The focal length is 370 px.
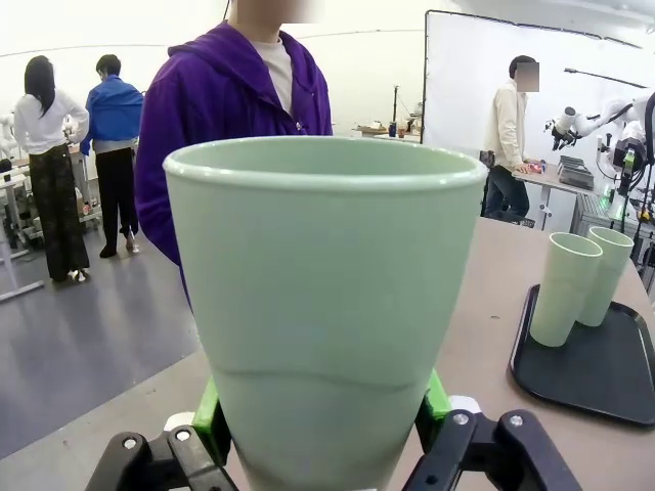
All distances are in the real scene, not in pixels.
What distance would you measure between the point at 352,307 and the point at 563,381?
1.629ft

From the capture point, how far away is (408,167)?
0.352ft

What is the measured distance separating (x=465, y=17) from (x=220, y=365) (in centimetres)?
375.8

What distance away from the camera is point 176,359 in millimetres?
1740

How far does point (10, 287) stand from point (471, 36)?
452.1 cm

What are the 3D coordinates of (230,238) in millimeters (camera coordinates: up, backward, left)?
(2, -60, 16)

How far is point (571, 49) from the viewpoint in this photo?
255.2 centimetres

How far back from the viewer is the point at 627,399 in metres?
0.353

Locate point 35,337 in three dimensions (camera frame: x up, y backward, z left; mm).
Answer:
(-529, -1730, 1779)

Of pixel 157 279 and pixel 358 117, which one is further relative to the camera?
pixel 358 117

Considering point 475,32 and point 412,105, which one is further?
point 412,105

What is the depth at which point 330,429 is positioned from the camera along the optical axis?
80 mm

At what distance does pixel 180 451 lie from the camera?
80mm

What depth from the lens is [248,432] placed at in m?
0.088

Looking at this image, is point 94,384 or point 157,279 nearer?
point 94,384

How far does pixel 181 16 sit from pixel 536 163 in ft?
18.385

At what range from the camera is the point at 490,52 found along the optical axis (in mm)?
2834
